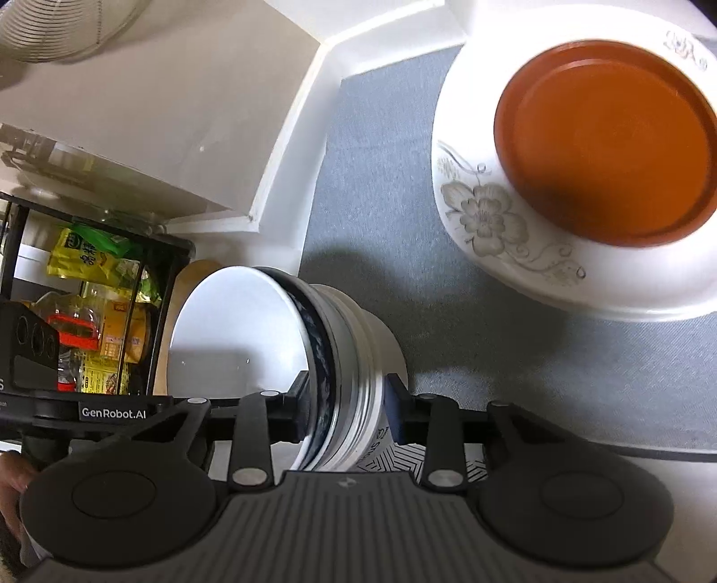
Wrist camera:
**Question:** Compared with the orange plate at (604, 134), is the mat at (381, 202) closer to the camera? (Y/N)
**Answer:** N

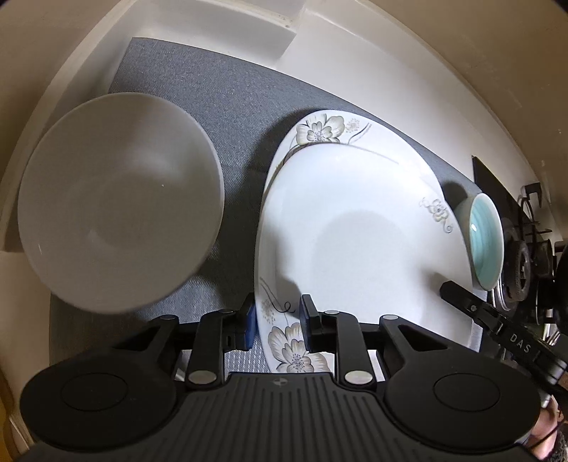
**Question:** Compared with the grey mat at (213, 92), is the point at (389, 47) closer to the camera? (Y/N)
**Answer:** N

